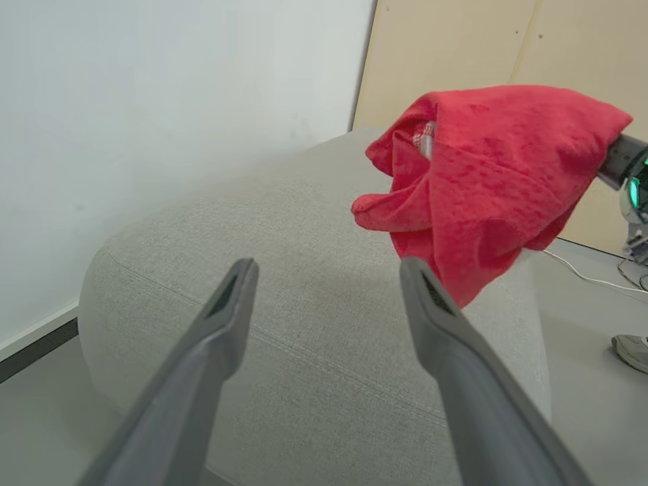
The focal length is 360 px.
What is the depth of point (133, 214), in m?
0.723
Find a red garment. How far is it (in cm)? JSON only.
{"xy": [479, 202], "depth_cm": 19.5}
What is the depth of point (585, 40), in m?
1.164
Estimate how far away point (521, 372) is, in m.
0.339
